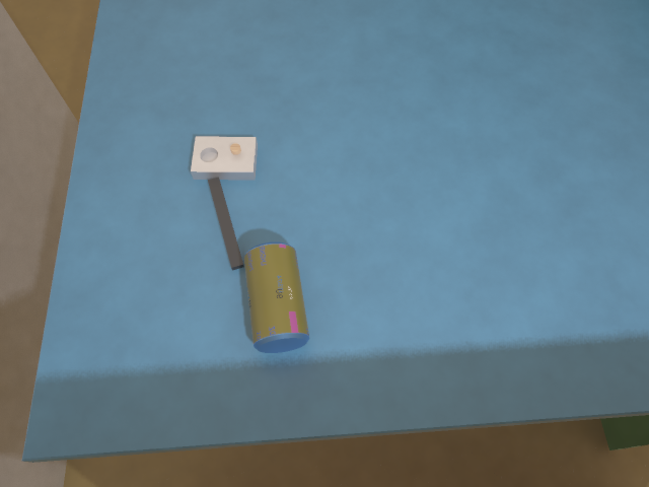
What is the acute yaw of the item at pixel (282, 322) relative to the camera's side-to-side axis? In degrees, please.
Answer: 81 degrees.
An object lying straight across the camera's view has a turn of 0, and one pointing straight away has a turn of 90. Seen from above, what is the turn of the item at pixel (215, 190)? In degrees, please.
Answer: 72 degrees.
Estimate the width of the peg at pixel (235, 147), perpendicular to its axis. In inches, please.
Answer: 0.6 inches.
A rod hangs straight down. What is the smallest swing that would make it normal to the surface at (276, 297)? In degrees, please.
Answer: 3 degrees.
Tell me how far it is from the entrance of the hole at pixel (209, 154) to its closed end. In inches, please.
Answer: 0.4 inches.
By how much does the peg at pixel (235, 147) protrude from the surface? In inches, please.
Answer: 0.3 inches.
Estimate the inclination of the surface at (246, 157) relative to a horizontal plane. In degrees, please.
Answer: 0 degrees.
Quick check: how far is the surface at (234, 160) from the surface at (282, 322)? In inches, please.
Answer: 10.5 inches.
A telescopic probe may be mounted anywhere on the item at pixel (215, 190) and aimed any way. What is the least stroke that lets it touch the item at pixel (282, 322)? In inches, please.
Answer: 0.5 inches.
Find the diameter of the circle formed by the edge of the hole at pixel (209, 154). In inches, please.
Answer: 1.0 inches.
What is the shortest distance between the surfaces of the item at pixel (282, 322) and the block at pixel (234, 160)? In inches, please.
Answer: 5.3 inches.
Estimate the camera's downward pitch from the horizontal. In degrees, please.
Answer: 64 degrees.
